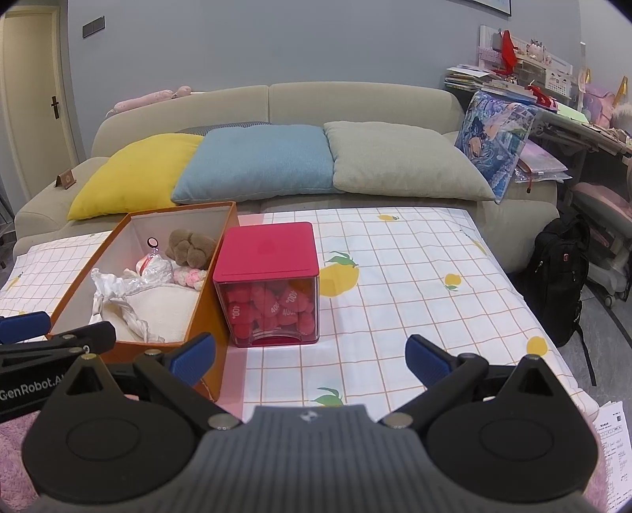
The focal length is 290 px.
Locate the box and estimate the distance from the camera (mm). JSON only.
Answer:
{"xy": [205, 315], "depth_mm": 302}

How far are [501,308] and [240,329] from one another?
16.01 inches

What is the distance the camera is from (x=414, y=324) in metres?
0.404

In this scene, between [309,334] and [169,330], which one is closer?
[169,330]

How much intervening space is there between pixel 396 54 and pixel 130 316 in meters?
1.608

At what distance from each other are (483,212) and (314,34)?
45.83 inches

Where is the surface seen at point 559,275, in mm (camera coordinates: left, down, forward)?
(-762, 27, 675)

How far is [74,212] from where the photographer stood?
689mm

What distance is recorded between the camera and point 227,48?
113.8 cm

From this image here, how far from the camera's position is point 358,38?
1147 mm

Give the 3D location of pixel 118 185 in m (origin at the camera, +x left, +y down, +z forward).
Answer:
(0.544, -0.227, 0.678)

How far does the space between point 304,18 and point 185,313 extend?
1.477 metres

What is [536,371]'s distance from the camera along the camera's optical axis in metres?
0.067

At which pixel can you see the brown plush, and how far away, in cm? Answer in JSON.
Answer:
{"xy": [189, 246], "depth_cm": 39.9}

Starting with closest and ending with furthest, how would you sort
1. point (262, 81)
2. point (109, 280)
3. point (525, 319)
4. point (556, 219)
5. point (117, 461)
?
1. point (117, 461)
2. point (109, 280)
3. point (525, 319)
4. point (556, 219)
5. point (262, 81)

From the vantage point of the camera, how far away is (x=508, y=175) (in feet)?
2.408

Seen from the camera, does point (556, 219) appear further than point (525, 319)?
Yes

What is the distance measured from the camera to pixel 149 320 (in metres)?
0.341

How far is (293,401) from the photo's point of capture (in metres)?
0.317
